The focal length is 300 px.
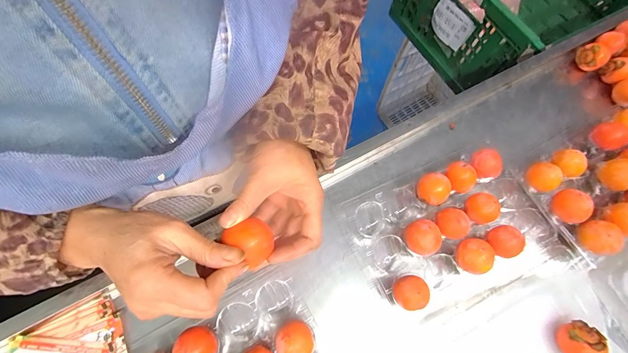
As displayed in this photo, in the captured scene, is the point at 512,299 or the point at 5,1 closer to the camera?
the point at 5,1

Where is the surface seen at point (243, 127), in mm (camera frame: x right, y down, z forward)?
(-58, -40, 250)

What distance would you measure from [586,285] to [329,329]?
12.36 inches

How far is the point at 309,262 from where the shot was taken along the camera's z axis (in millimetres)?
377

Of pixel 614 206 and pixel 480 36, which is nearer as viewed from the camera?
pixel 614 206

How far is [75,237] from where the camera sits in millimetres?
226

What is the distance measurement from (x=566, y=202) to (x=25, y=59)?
20.10 inches

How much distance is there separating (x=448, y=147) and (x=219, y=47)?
0.386m

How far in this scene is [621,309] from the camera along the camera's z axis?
36.3 cm

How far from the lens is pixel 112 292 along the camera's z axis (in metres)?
0.352

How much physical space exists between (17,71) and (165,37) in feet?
0.196

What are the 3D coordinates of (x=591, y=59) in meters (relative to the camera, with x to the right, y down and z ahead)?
(0.446, -0.189, 0.489)

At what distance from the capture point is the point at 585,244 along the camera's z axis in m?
0.368

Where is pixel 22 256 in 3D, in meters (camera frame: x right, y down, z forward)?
(-0.202, 0.056, 0.211)

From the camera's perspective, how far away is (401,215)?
411 millimetres

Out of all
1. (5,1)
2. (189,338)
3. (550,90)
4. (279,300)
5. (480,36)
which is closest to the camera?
(5,1)

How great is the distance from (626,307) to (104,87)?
552mm

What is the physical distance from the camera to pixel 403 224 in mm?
393

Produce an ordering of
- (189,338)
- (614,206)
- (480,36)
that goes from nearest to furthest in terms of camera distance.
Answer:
(189,338) < (614,206) < (480,36)

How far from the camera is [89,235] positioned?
225 millimetres

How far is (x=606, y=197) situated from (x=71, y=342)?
0.659 meters

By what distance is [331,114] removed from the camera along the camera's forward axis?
0.252 meters

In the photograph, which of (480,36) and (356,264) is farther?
(480,36)
